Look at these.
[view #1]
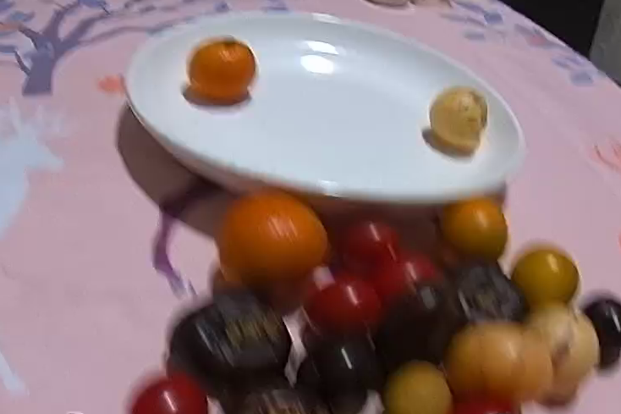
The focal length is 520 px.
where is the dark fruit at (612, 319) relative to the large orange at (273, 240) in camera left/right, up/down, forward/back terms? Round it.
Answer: right: 16 centimetres, then down: 3 centimetres, then forward: 1 centimetre
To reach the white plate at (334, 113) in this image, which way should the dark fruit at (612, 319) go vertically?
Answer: up
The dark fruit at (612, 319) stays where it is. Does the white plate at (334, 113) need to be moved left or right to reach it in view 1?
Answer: right
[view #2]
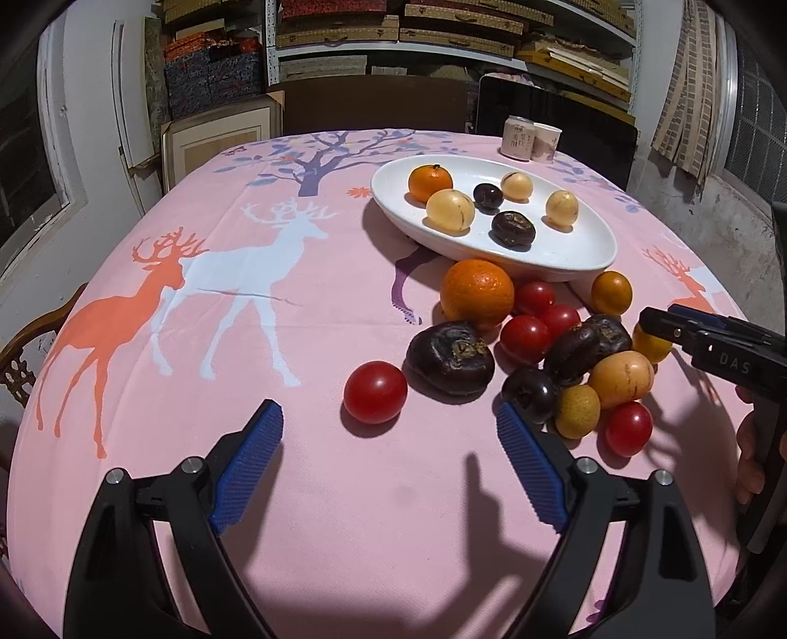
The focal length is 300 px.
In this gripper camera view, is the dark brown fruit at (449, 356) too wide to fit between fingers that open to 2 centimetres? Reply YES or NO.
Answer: YES
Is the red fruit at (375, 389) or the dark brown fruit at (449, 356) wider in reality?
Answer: the dark brown fruit
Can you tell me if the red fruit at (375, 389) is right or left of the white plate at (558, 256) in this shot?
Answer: left
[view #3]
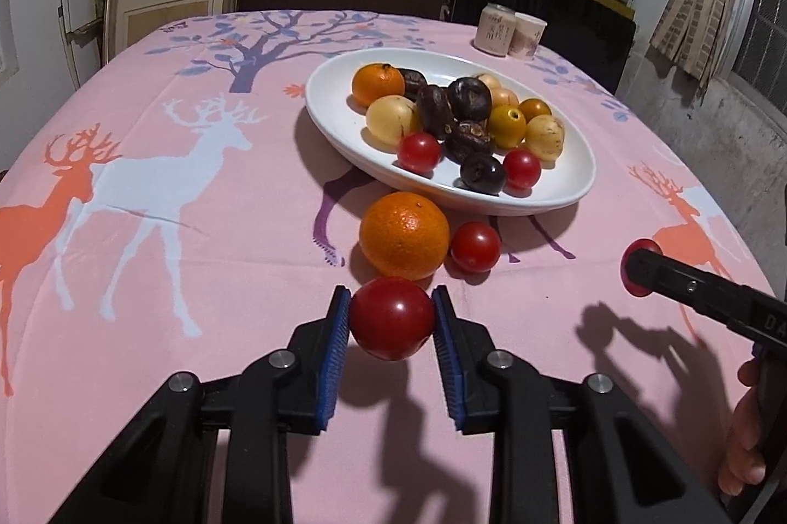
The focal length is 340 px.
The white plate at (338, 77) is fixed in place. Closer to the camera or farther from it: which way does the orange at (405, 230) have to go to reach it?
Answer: farther
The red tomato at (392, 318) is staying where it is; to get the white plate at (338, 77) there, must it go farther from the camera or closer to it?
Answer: closer
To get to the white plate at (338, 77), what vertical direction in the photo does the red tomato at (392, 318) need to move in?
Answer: up
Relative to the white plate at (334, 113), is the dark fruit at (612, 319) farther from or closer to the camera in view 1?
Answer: closer
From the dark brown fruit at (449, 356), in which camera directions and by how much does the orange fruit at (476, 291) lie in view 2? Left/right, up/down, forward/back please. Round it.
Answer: right: 2 centimetres, then up: 3 centimetres, then forward: 2 centimetres
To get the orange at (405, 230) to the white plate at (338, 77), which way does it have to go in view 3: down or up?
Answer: up
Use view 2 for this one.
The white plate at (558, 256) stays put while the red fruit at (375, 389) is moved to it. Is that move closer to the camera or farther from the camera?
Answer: farther
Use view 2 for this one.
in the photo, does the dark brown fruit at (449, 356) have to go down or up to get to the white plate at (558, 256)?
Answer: up
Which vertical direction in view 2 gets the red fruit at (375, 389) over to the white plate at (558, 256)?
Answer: up
